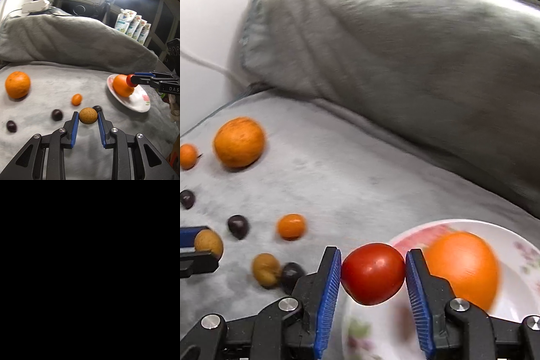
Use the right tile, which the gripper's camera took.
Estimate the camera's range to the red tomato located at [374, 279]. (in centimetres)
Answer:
11.6 centimetres
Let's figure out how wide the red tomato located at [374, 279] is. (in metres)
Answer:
0.033 metres
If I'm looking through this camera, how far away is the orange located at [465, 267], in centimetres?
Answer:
14.9 centimetres
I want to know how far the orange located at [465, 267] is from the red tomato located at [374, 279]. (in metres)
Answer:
0.067 metres
